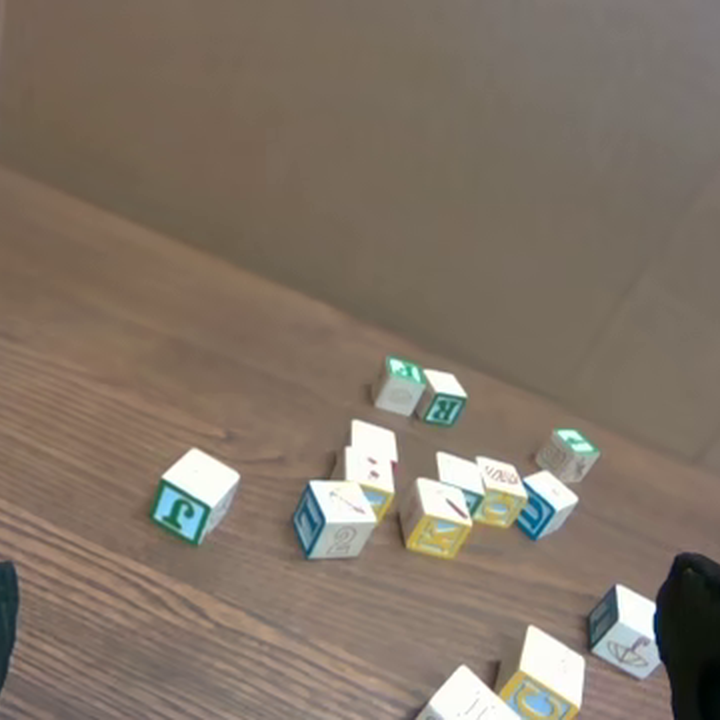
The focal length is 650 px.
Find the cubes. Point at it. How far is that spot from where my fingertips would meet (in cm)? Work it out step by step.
Where the fingertips would meet: pixel (305, 591), depth ≈ 9.5 cm
Cubes: pixel (441, 499), depth ≈ 37.2 cm
Forward = object depth − fingertip depth = 37.2 − 9.5 = 27.7 cm
Right of the fingertips ≈ 7.5 cm
Down from the fingertips ≈ 4.5 cm
Total distance = √(forward² + right² + down²) = √(27.7² + 7.5² + 4.5²) = 29.0 cm
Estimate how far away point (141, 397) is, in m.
0.41
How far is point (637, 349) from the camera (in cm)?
59.2
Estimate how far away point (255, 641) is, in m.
0.28
